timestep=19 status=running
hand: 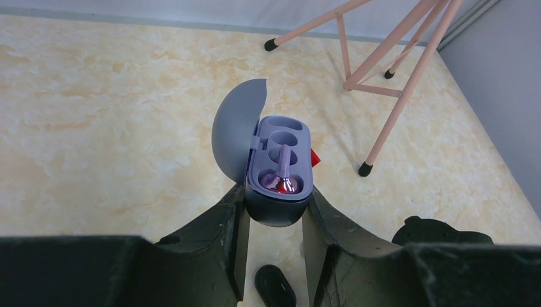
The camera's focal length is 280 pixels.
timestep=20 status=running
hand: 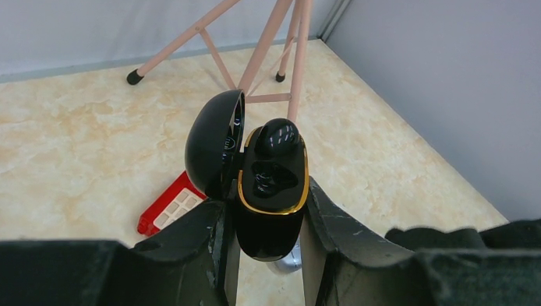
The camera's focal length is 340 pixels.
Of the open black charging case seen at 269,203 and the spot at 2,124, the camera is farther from the spot at 2,124.
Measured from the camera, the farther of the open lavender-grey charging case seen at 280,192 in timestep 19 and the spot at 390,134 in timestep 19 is the spot at 390,134 in timestep 19.
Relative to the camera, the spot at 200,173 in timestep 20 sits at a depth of 3.8 inches.
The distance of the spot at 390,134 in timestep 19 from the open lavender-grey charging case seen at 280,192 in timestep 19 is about 21.2 inches.
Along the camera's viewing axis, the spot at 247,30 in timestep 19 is 22.3 inches out.
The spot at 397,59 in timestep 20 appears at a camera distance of 34.4 inches.
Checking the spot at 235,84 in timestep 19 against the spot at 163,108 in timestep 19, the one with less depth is the spot at 163,108 in timestep 19.
